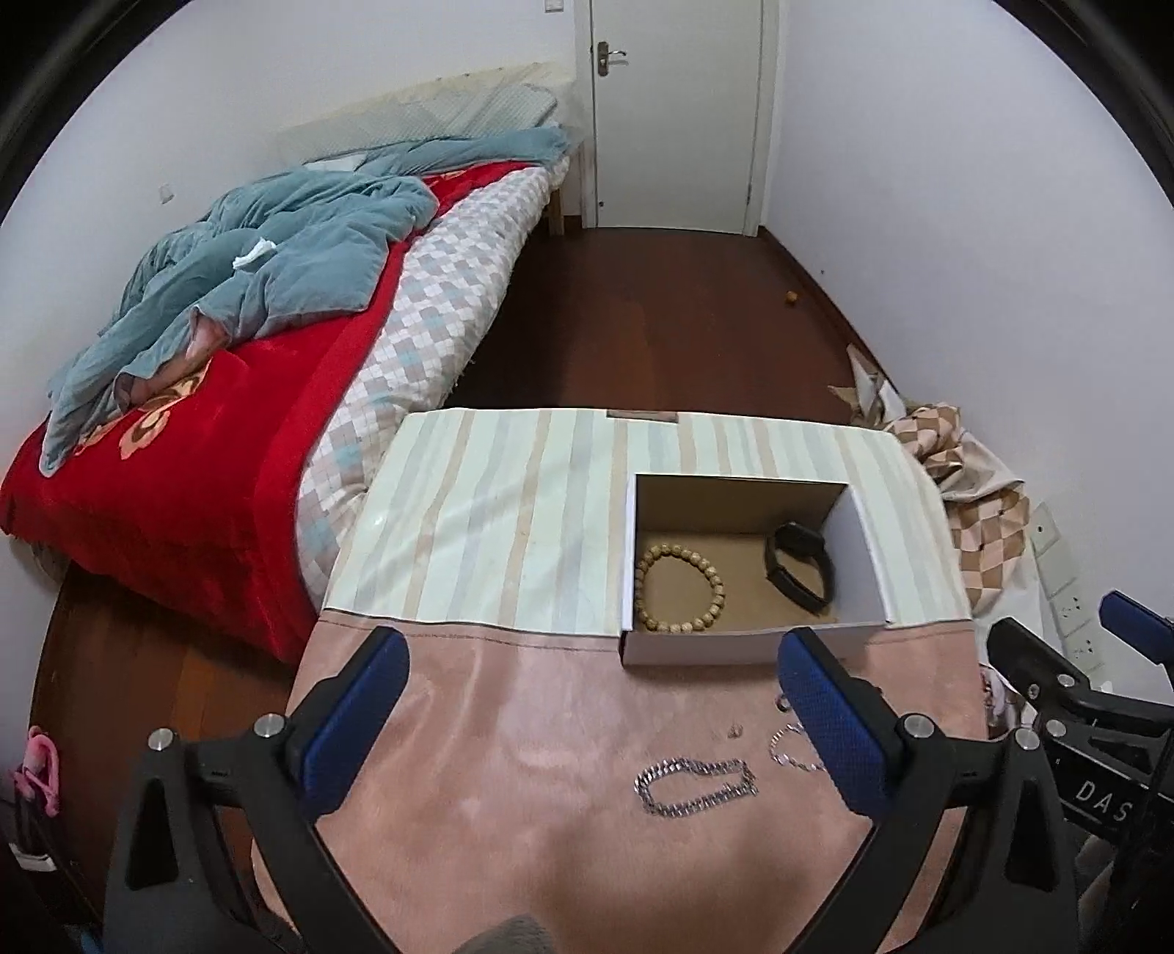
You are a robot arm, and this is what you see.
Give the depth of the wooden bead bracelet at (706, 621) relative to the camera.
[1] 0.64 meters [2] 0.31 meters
2
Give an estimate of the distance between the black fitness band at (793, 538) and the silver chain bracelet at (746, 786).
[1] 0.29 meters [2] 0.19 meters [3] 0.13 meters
2
